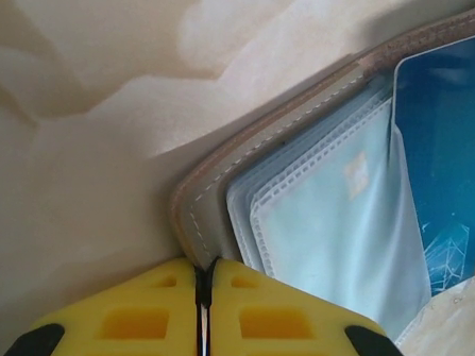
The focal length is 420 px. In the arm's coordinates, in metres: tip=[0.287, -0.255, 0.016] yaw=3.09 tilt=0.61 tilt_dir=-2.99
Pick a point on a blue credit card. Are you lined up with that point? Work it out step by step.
Blue credit card: pixel (471, 96)
Going straight down, the gripper lands at: (198, 275)
Gap right in the image ≈ 0.071 m
Gap up in the image ≈ 0.037 m
Image right, in the arm's axes = (cos(yaw), sin(yaw)) = (cos(3.09), sin(3.09)) = (-0.999, 0.052)
Image up, in the arm's axes = (-sin(yaw), cos(yaw)) = (-0.052, -0.999)
Move = gap right × image right + gap up × image up = 0.071 × (-0.999, 0.052) + 0.037 × (-0.052, -0.999) = (-0.073, -0.033) m
New position = tip + move = (0.287, -0.255) + (-0.073, -0.033) = (0.214, -0.288) m
Distance to move = √((-0.073)² + (-0.033)²) = 0.080 m
Lined up (within 0.02 m)? 0.080 ≥ 0.02, so no
